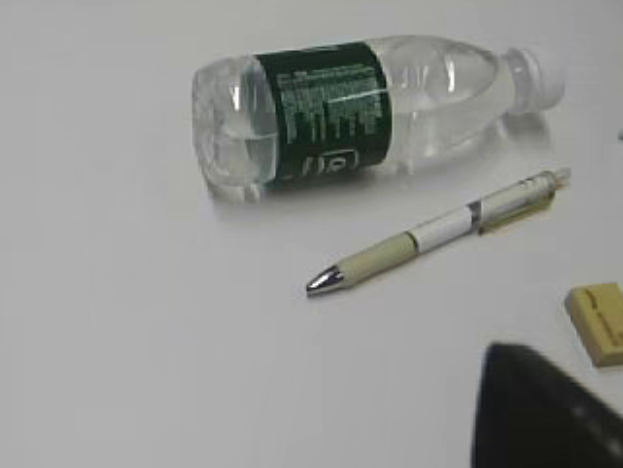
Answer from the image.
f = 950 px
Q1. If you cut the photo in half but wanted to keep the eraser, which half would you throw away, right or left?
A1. left

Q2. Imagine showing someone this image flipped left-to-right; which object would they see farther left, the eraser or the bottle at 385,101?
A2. the eraser

